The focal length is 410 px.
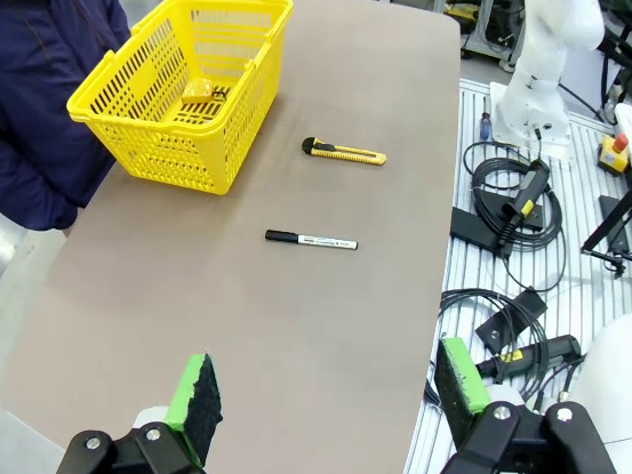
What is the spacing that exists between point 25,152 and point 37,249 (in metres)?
1.235

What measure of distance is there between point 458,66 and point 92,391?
0.945m

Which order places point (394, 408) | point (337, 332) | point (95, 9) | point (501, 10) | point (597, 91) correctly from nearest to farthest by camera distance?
1. point (394, 408)
2. point (337, 332)
3. point (95, 9)
4. point (597, 91)
5. point (501, 10)

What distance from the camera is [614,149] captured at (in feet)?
2.834

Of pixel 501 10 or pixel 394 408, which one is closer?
pixel 394 408

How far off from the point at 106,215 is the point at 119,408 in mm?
321

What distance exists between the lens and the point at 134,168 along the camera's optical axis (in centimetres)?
63.1

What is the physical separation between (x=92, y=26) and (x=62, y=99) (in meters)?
0.161

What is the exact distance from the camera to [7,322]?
4.634 feet

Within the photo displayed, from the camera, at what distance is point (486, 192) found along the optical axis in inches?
32.97

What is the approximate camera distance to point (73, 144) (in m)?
0.661

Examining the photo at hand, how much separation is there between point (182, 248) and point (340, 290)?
246mm

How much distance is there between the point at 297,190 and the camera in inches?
26.10

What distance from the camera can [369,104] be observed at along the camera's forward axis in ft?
2.536

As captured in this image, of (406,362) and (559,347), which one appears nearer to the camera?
(406,362)

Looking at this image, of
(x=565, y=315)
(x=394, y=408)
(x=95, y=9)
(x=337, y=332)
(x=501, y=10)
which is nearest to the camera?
(x=394, y=408)

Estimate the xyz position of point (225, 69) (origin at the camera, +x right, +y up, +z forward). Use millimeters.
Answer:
(-181, 342, 777)

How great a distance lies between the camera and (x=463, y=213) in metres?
0.816

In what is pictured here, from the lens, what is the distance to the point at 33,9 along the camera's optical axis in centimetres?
50.2

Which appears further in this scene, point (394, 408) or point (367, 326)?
point (367, 326)

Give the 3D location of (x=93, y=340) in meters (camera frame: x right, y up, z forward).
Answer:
(-0.321, -0.149, 0.523)

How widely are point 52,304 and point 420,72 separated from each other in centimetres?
83.7

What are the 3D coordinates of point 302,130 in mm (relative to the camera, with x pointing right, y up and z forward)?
(-24, 193, 733)
